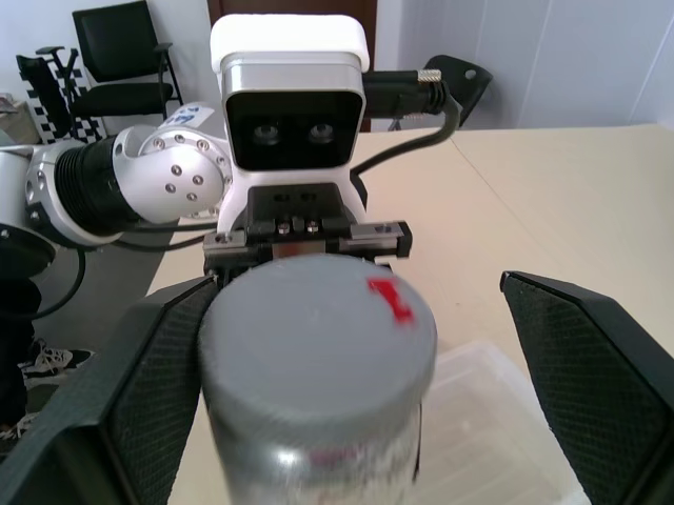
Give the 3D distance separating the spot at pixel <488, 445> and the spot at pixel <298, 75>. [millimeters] 259 millimeters
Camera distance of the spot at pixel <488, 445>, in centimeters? 27.1 centimeters
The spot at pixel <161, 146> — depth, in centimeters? 22.6 centimeters
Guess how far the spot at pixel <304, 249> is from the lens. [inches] 5.7 inches
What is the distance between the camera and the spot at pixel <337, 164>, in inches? 6.2 inches
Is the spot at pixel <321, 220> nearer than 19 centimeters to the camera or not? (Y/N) Y
